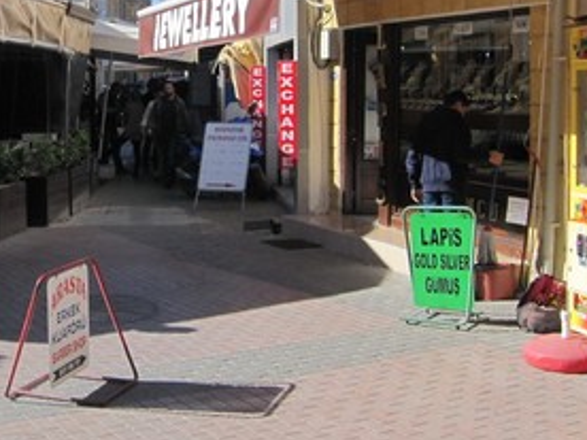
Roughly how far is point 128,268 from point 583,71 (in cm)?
501

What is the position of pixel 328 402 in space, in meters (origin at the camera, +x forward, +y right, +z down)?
(5.82, 0.20, 1.07)

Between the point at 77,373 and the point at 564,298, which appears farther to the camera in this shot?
the point at 564,298

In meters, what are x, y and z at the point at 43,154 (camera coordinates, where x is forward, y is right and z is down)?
(12.75, -3.37, -0.88)

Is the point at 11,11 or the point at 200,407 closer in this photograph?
the point at 200,407

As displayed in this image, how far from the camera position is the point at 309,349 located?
6968 mm

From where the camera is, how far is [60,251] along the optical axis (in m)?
10.8

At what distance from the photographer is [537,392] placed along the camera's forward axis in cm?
610

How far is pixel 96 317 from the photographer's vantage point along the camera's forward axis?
7.85m

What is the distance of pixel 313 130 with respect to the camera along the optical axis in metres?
12.4

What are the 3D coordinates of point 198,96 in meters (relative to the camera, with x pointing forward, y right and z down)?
(24.06, -2.38, -3.10)

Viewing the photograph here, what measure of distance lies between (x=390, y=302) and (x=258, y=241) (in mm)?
3551

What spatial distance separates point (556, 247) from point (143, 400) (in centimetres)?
376

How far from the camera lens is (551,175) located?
788 centimetres

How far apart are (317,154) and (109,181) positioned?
7783 mm

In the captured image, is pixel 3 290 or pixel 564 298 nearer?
pixel 564 298

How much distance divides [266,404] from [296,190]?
7421 millimetres

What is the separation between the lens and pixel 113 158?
72.5 feet

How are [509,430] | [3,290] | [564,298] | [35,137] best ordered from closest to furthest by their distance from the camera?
1. [509,430]
2. [564,298]
3. [3,290]
4. [35,137]

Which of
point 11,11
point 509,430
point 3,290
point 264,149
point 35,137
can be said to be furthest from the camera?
point 264,149

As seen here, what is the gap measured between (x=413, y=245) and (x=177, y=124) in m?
10.9

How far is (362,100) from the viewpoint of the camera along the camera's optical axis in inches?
465

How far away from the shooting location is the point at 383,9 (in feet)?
35.1
